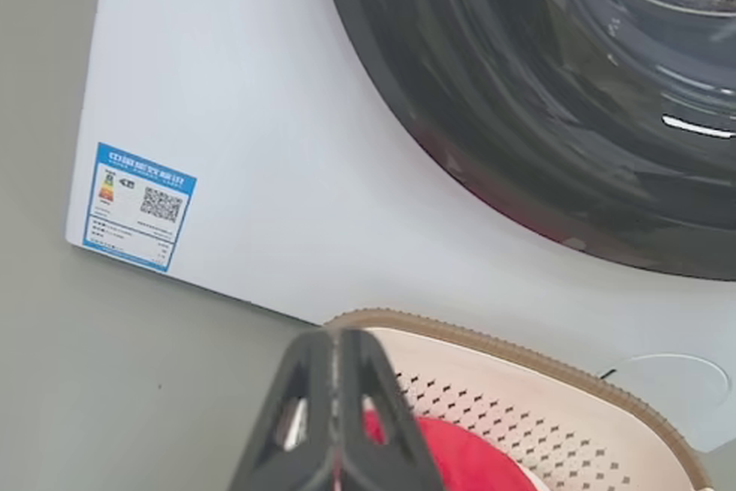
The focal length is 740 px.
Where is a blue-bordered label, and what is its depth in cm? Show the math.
Position in the image: (144, 192)
Endpoints: (90, 194), (181, 224)
Size in the image = √((181 − 90)² + (224 − 194)²) = 96 px
True size ≈ 7.6 cm
Distance from the camera = focal length × true size / size in the image = 740 × 7.6 / 96 = 58.6 cm
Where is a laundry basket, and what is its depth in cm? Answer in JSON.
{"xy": [576, 431], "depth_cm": 55.9}
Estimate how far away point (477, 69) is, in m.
0.409
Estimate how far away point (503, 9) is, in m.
0.391
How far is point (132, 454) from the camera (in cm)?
54.6
